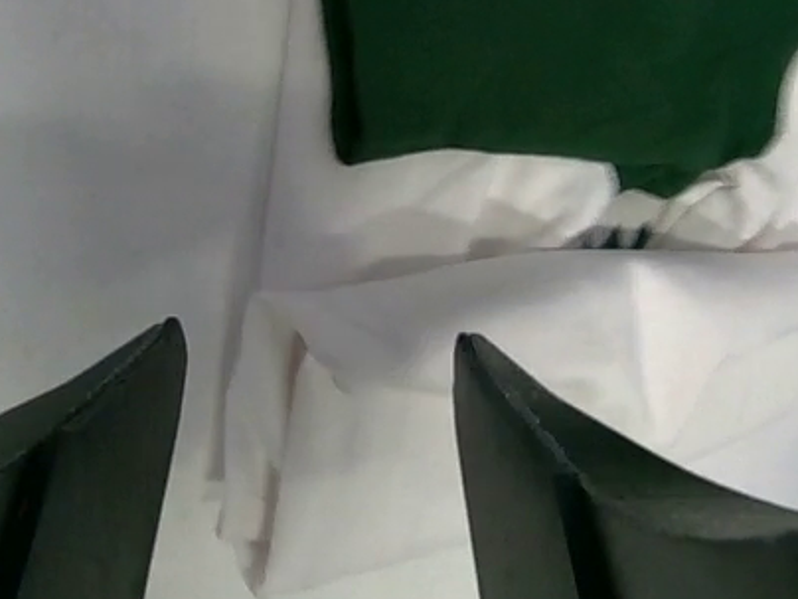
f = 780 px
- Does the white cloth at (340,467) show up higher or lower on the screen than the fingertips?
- Lower
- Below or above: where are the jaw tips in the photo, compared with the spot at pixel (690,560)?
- Above
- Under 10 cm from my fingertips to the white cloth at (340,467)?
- Yes
